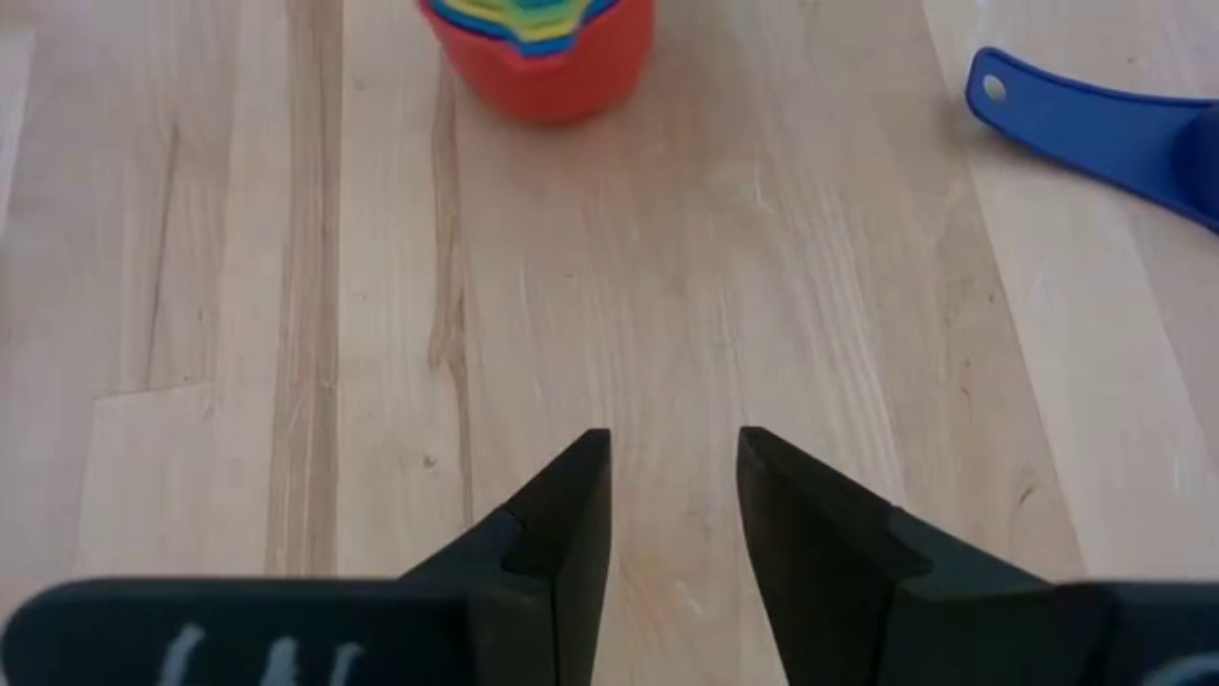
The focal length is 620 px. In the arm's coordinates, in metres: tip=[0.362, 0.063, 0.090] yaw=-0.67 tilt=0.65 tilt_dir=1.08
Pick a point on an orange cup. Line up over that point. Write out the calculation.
Orange cup: at (553, 88)
Spot straight below the gripper: (684, 482)
Error right in the picture ~ -0.041 m
Error up in the picture ~ 0.134 m
Picture right, in the arm's axes = (cos(yaw), sin(yaw)) = (cos(-0.67), sin(-0.67)) = (0.784, -0.621)
Picture up, in the arm's axes = (-sin(yaw), cos(yaw)) = (0.621, 0.784)
Move = error right * picture right + error up * picture up = -0.041 * (0.784, -0.621) + 0.134 * (0.621, 0.784) = (0.051, 0.131) m
Goal = tip + move = (0.362, 0.063) + (0.051, 0.131) = (0.413, 0.194) m
Distance to move = sqrt(0.051**2 + 0.131**2) = 0.141 m
Lined up already (within 0.02 m)? 0.141 >= 0.02, so no
